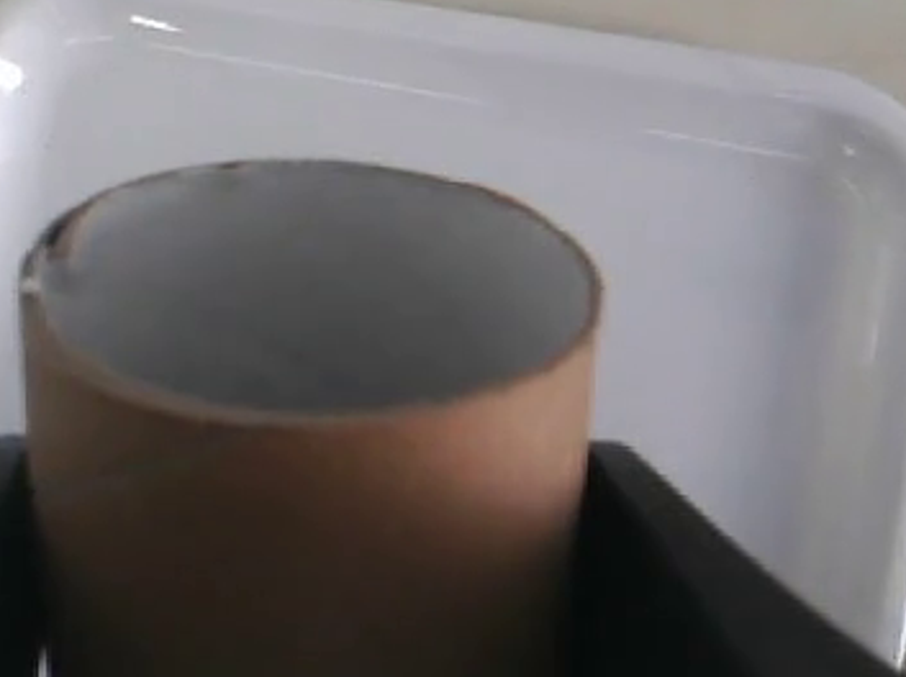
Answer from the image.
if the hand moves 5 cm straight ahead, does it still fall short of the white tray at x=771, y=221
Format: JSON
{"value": true}
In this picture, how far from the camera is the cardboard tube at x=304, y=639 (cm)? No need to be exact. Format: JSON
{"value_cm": 9}
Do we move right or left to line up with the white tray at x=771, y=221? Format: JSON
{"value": "right"}
